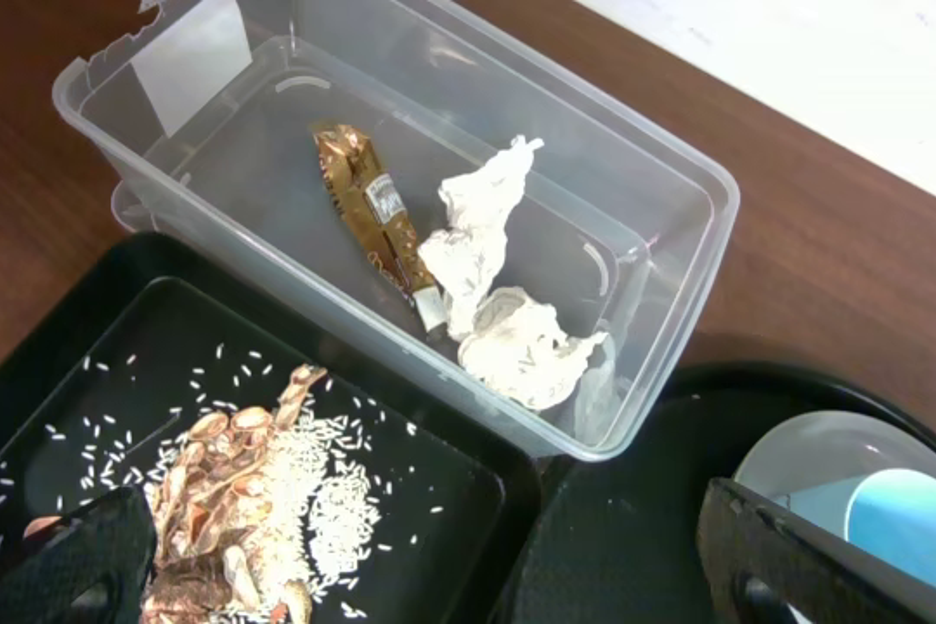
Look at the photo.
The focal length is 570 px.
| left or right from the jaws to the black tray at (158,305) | left |
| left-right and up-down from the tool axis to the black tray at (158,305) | 6.4in to the left, then 2.8in down |
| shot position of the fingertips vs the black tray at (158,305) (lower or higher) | lower |
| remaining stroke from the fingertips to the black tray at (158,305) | 9.1in |
